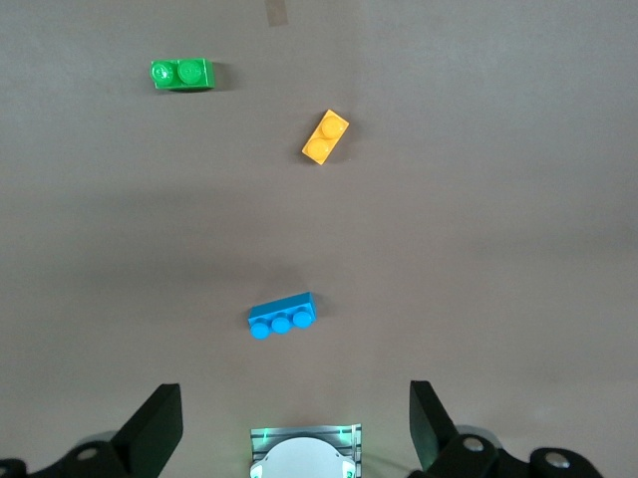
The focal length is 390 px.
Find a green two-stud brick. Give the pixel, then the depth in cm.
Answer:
(180, 74), 44.3 cm

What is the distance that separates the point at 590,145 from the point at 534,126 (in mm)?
87

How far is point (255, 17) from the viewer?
1.541 feet

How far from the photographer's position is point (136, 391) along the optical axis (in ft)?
2.102

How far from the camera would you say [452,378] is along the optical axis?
655mm

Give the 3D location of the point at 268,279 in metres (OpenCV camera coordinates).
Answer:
(-0.081, 0.054, 0.584)

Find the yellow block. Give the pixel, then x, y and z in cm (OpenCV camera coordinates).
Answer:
[325, 138], at (0.4, -13.0, 48.0)

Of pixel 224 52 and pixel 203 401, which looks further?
pixel 203 401

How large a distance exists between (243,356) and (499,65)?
562 mm

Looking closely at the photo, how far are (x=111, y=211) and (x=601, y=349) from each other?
0.806m

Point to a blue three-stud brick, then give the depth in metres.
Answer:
[282, 317], 0.550 metres

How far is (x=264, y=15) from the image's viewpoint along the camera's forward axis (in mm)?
469

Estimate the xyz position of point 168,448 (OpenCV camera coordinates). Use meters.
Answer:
(-0.054, 0.073, 0.136)

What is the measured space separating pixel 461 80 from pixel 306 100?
0.667 ft

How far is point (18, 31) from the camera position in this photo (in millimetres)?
466

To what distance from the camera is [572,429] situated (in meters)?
0.700

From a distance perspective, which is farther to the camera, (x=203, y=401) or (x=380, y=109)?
(x=203, y=401)

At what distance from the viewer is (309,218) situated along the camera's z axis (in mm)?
555

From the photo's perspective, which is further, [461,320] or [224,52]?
[461,320]

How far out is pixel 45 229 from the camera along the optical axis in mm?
545
